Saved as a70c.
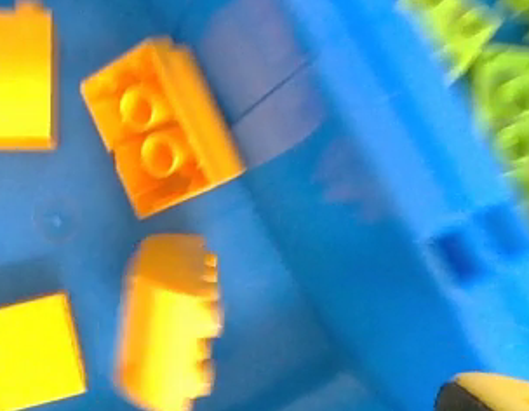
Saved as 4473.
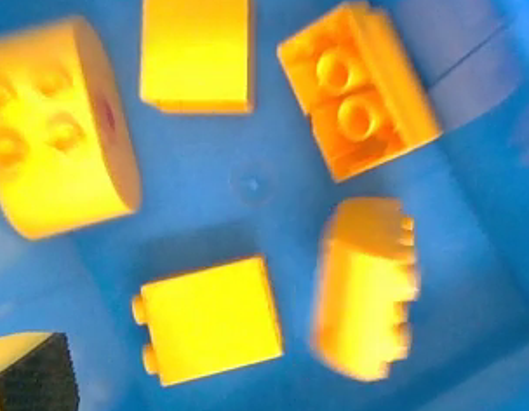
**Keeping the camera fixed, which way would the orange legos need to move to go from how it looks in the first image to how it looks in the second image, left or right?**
Right

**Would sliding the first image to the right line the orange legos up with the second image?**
Yes

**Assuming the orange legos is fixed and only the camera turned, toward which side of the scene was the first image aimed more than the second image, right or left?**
Right

